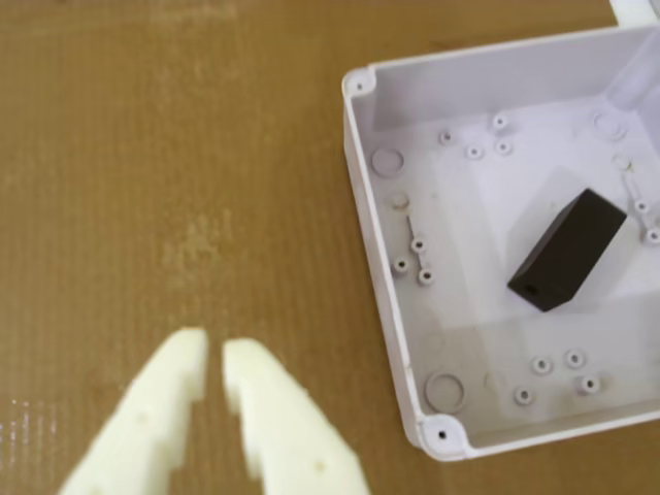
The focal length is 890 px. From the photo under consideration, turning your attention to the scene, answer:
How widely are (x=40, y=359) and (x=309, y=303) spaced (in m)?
0.097

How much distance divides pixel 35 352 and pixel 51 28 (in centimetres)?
14.3

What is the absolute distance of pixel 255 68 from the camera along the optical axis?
36.4cm

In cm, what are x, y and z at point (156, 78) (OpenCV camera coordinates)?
(-7.3, -6.8, 36.1)

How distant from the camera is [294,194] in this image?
34.0 cm

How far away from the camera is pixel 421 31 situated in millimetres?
371

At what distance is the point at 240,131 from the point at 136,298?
80 millimetres

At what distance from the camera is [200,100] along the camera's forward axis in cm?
35.7

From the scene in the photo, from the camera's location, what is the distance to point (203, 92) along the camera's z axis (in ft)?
1.177

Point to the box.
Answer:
(384, 267)

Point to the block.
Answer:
(568,251)

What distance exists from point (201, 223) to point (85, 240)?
44 mm

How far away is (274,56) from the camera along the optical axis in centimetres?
36.7

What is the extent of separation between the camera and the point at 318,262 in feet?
1.070

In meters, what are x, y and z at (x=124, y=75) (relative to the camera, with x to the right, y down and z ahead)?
(-0.087, -0.069, 0.362)

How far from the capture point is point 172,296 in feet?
1.056
